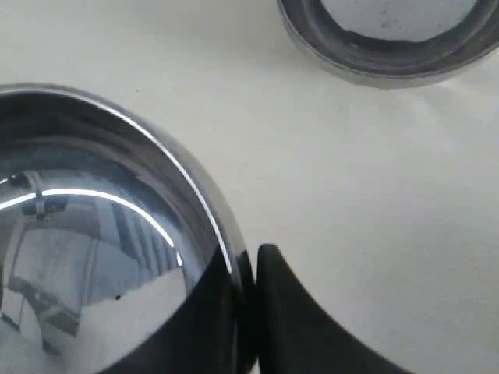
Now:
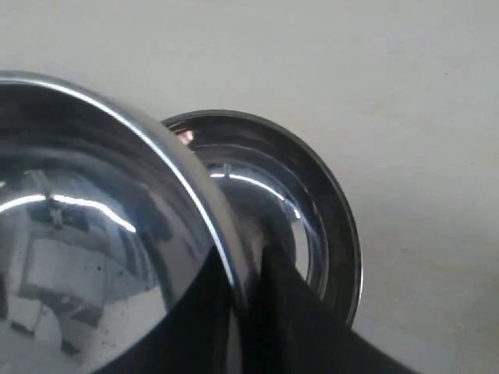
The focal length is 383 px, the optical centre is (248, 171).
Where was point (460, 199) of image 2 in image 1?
out of view
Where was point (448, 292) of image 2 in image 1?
out of view
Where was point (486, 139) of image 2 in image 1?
out of view
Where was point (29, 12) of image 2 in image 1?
[96, 17]
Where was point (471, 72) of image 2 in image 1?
out of view
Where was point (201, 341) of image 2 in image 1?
on the gripper
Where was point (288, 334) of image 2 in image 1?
on the gripper
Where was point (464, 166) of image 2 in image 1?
out of view
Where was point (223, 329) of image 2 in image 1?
on the gripper
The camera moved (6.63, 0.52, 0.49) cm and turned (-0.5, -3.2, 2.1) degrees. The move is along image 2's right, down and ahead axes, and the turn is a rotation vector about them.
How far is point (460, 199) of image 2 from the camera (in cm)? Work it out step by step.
Same point in image 1: out of view, so can't triangulate
Depth by eye ≈ 20.6 cm
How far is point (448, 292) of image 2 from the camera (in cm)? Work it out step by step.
Same point in image 1: out of view, so can't triangulate
Depth by eye ≈ 20.2 cm
